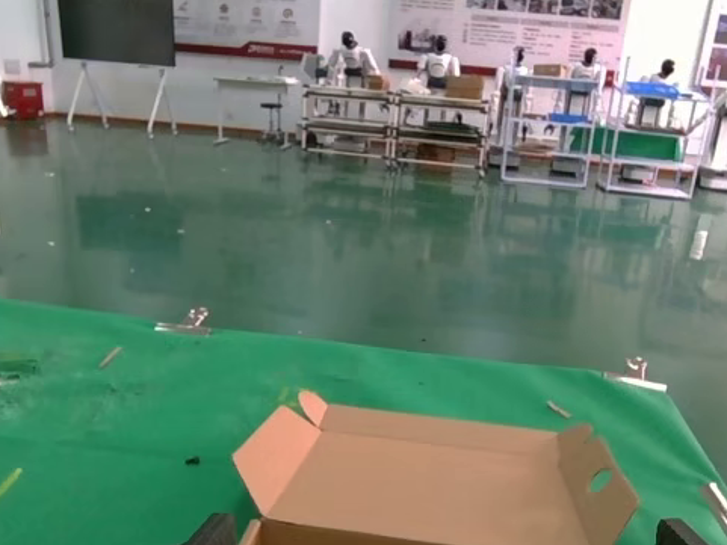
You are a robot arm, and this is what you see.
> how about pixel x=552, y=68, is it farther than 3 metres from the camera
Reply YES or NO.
YES
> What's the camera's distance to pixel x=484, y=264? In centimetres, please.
342.5 centimetres
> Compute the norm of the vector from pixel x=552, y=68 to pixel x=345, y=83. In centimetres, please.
211.8 centimetres
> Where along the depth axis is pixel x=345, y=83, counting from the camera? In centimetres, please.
614.4 centimetres
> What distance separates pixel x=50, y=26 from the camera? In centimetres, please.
676.4 centimetres
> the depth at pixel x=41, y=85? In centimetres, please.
683.0 centimetres
